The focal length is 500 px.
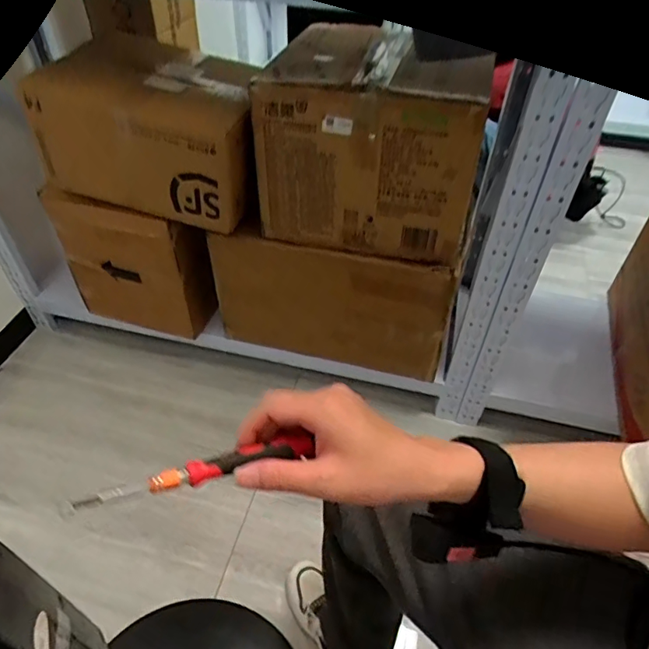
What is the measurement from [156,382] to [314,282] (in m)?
0.554

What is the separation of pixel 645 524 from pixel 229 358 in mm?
1047

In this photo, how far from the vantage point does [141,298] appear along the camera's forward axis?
117.6cm

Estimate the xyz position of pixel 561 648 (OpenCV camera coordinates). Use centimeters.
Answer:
(20.4, 27.9, 43.0)

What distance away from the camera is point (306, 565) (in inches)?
37.22

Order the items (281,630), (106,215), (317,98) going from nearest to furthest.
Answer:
(317,98)
(281,630)
(106,215)

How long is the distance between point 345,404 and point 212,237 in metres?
0.757

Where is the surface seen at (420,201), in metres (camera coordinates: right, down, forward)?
(0.166, -0.212, 0.864)

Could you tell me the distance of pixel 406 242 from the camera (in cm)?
93.2

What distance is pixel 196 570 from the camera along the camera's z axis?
987 mm

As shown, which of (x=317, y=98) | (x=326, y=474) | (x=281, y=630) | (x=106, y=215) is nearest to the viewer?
(x=326, y=474)

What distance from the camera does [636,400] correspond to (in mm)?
1048

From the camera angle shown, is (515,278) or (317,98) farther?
(515,278)

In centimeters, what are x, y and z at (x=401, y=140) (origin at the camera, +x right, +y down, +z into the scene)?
(11.9, -28.4, 77.0)

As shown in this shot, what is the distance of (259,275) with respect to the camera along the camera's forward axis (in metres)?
1.073

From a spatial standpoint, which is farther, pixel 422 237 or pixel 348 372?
pixel 348 372

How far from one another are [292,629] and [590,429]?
79.3cm

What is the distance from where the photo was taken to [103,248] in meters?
1.099

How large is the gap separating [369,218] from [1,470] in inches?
39.23

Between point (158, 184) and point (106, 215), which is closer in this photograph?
point (158, 184)

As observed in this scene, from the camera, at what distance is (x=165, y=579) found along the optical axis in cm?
97.8

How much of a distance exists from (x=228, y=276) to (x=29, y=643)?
83.9 cm

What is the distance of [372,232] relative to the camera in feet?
3.031
